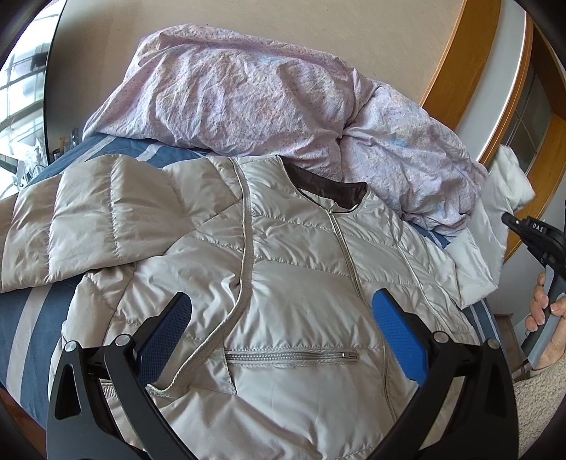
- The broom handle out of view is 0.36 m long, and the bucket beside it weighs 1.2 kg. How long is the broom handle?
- The broom handle is 0.36 m long.
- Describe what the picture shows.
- A pale puffy jacket with zips is spread out on a striped blue surface, with a crumpled lilac cloth behind it and black and blue gripper parts in front.
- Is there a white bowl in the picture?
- No, there is no white bowl in view.
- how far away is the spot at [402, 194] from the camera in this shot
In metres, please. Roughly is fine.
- 0.47 m
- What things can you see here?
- A pale puffy jacket, a crumpled lilac cloth, a striped blue surface, gripper fingers with blue pads, part of a hand and a black device
